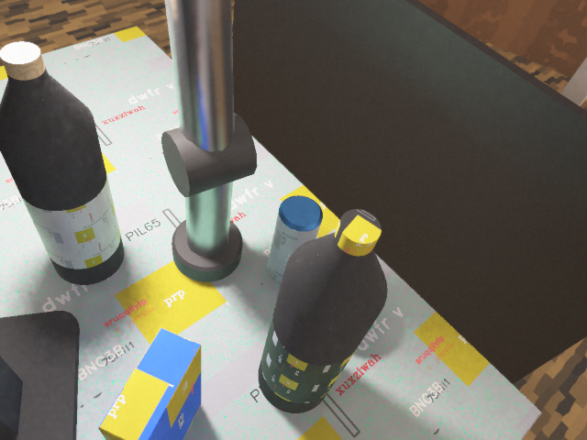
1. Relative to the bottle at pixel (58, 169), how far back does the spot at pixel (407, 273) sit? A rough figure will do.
64 cm
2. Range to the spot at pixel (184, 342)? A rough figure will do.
41 cm
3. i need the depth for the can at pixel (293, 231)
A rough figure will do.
56 cm
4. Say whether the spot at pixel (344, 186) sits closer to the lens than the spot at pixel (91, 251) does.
no
